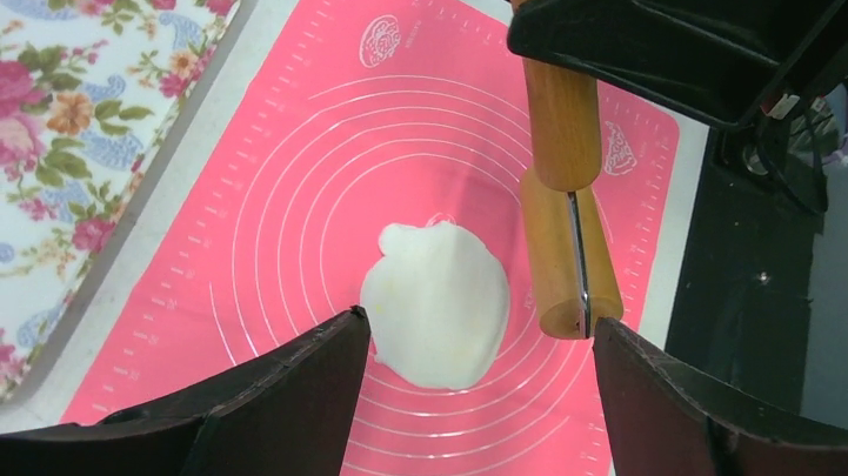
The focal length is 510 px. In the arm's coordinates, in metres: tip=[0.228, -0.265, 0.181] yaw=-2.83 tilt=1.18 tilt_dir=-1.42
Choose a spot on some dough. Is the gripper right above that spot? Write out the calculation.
Dough: pixel (434, 290)
Where the gripper would land: (389, 366)
Offset right in the image: about 0.025 m
Offset up in the image: about 0.048 m
Image right, in the arm's axes = (cos(yaw), sin(yaw)) = (cos(-2.83), sin(-2.83)) = (-0.952, -0.307)
Image up, in the arm's axes = (-sin(yaw), cos(yaw)) = (0.307, -0.952)
Move = offset right * image right + offset up * image up = 0.025 * (-0.952, -0.307) + 0.048 * (0.307, -0.952) = (-0.009, -0.053) m
New position = tip + move = (0.228, -0.265) + (-0.009, -0.053) = (0.219, -0.318) m
Distance to move = sqrt((-0.009)^2 + (-0.053)^2) = 0.054 m
Lined up (within 0.02 m)? 0.054 >= 0.02, so no
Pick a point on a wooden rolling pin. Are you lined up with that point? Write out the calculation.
Wooden rolling pin: pixel (562, 94)
Where the gripper would land: (389, 366)
Offset right in the image: about 0.029 m
Offset up in the image: about 0.084 m
Image right, in the arm's axes = (cos(yaw), sin(yaw)) = (cos(-2.83), sin(-2.83)) = (-0.952, -0.307)
Image up, in the arm's axes = (-sin(yaw), cos(yaw)) = (0.307, -0.952)
Move = offset right * image right + offset up * image up = 0.029 * (-0.952, -0.307) + 0.084 * (0.307, -0.952) = (-0.002, -0.089) m
New position = tip + move = (0.228, -0.265) + (-0.002, -0.089) = (0.226, -0.354) m
Distance to move = sqrt((-0.002)^2 + (-0.089)^2) = 0.089 m
Lined up (within 0.02 m)? 0.089 >= 0.02, so no
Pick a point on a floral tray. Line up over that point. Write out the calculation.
Floral tray: pixel (108, 41)
Where the gripper would land: (389, 366)
Offset right in the image: about -0.172 m
Offset up in the image: about 0.176 m
Image right, in the arm's axes = (cos(yaw), sin(yaw)) = (cos(-2.83), sin(-2.83)) = (-0.952, -0.307)
Image up, in the arm's axes = (-sin(yaw), cos(yaw)) = (0.307, -0.952)
Move = offset right * image right + offset up * image up = -0.172 * (-0.952, -0.307) + 0.176 * (0.307, -0.952) = (0.218, -0.115) m
New position = tip + move = (0.228, -0.265) + (0.218, -0.115) = (0.446, -0.380) m
Distance to move = sqrt(0.218^2 + (-0.115)^2) = 0.246 m
Lined up before the move (within 0.02 m)? 0.246 >= 0.02, so no
